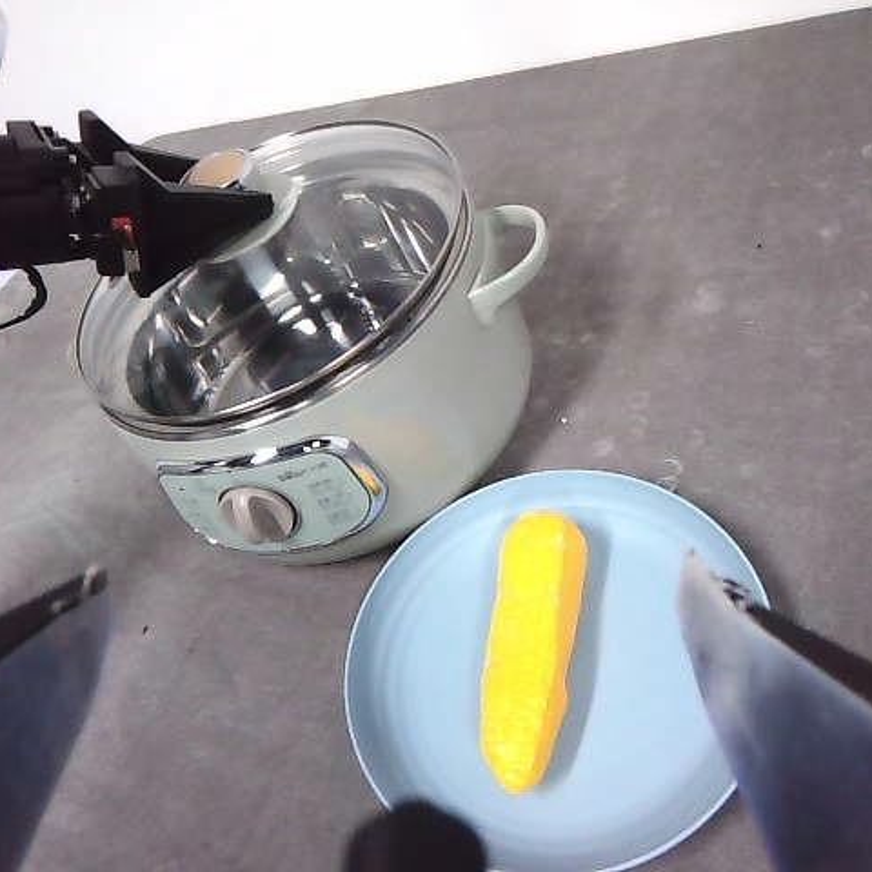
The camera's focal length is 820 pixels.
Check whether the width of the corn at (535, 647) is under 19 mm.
no
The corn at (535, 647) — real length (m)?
0.129 m
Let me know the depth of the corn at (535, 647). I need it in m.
0.363 m
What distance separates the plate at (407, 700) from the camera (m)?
0.405 m
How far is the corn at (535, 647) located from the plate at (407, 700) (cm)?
7.9 cm
